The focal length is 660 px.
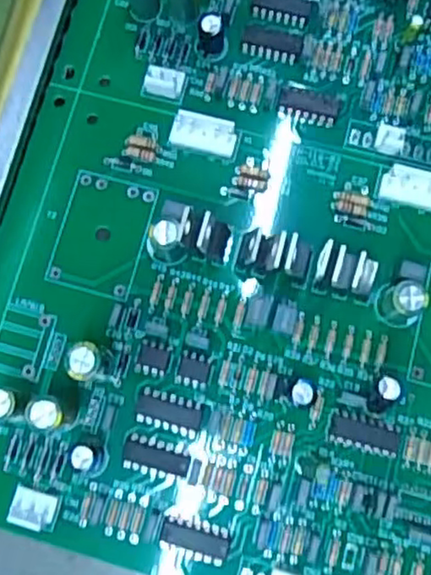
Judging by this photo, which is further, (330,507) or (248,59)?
(248,59)

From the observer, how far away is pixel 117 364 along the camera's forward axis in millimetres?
192

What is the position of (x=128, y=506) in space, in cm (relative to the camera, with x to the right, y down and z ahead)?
(-2.4, 6.1, 18.6)

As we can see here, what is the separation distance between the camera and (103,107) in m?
0.206

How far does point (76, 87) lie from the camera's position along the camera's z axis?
20.6cm

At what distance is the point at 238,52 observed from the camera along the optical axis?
0.680 feet

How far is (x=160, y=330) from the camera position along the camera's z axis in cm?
19.3

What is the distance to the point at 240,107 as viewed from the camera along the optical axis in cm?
20.6

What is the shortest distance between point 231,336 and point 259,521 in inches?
2.01

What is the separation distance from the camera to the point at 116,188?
201 mm

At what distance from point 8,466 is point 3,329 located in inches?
1.54

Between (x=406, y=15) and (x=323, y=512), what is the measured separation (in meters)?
0.153

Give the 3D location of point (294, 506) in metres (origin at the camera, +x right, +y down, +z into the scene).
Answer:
(0.022, 0.060, 0.187)

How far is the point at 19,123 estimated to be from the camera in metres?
0.199

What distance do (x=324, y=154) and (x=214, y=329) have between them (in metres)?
0.064

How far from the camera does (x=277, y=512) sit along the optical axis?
18.7 centimetres

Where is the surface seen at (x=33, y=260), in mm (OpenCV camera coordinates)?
(-55, -8, 197)

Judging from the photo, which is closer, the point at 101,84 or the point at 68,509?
the point at 68,509

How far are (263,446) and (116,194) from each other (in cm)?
8.6

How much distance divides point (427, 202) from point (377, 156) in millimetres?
20
